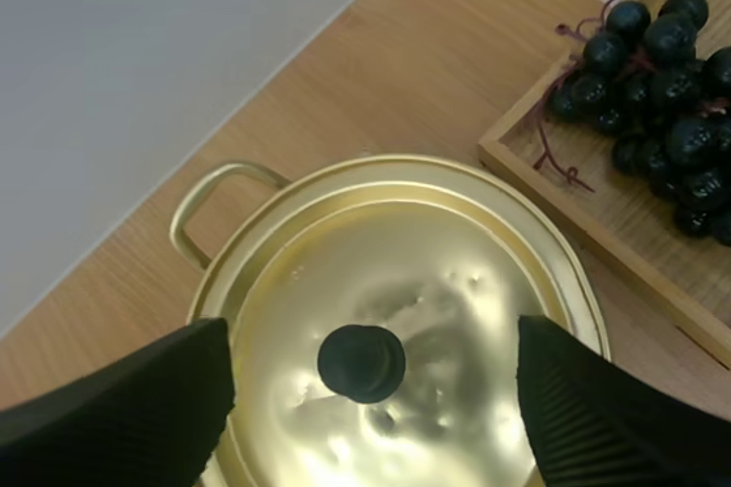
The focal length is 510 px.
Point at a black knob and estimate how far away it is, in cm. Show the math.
Location: (360, 362)
Edge pixels: (361, 325), (361, 402)
Size in pixels = 402 - 325 = 77 px
Physical size ≈ 2.6 cm
Distance from the camera = focal length × physical size / size in pixels = 510 × 2.6 / 77 = 17.2 cm
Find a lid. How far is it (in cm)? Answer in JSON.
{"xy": [422, 251], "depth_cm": 20.6}
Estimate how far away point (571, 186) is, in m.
0.267
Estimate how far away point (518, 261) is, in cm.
19.7
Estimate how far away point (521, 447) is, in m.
0.177
